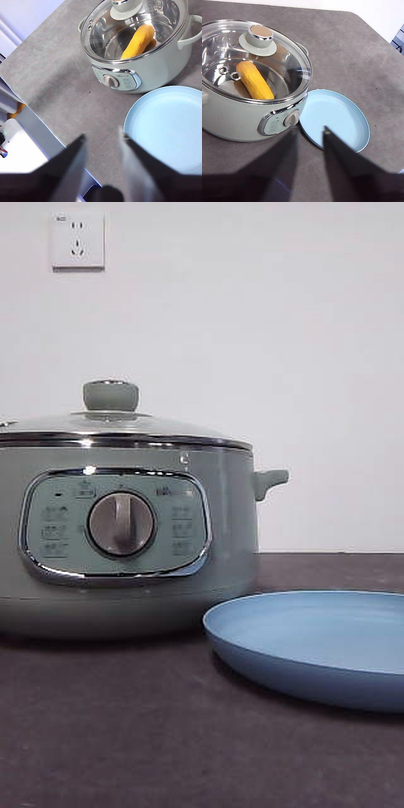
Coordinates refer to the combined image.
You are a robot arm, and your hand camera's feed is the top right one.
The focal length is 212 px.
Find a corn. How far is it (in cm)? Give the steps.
Pixel: (255, 80)
Edges: (245, 87), (263, 76)
Apparent span = √((263 - 245)² + (87 - 76)²) = 21 px
Real span ≈ 4.3 cm
Depth = focal length · real span / apparent span = 212 · 4.3 / 21 = 43.4 cm
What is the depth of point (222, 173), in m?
0.079
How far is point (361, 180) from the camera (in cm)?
10.2
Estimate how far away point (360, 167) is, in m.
0.103
